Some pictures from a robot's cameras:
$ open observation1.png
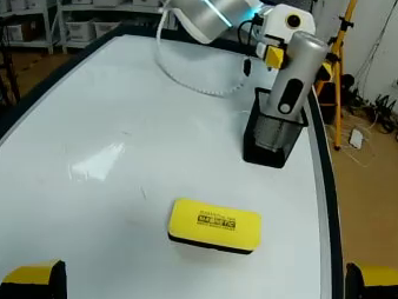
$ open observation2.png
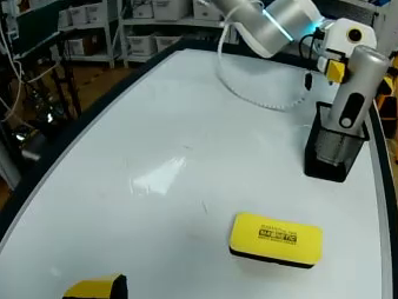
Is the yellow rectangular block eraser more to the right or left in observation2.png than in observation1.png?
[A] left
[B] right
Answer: [B]
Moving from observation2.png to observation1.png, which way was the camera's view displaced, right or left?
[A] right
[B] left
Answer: [A]
